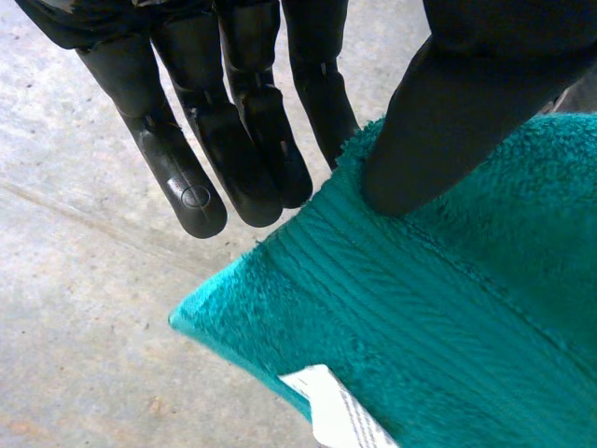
Q: For this image, determine the depth of the point at [45, 102]. Measure in centimetres. Use a full sentence.
A: From where the picture was taken, the point at [45, 102] is about 77.6 centimeters away.
Q: closest to cam between the point at [41, 135] and the point at [390, 58]? Use a full sentence.
A: Out of the point at [41, 135] and the point at [390, 58], closest to the camera is the point at [41, 135].
Q: Please give distance of the point at [87, 100] from the point at [51, 252]. Measure in centimetres. Use a full sentence.
A: The direct distance between the point at [87, 100] and the point at [51, 252] works out to 34.6 centimeters.
Q: Looking at this photo, what's the depth of the point at [9, 237]? Measure in centimetres. Answer in a sentence.
A: The distance between the camera and the point at [9, 237] comes out to 67.8 centimeters.
Q: Estimate the distance from the camera to the point at [381, 18]. Measure in centimetres. Use a full sentence.
A: From where the picture was taken, the point at [381, 18] is about 108.4 centimeters away.
Q: how far is it the point at [45, 102] to the point at [381, 18]
Measure in centimetres. Use a full sentence.
A: distance from the point at [45, 102] to the point at [381, 18] is roughly 91.7 centimeters
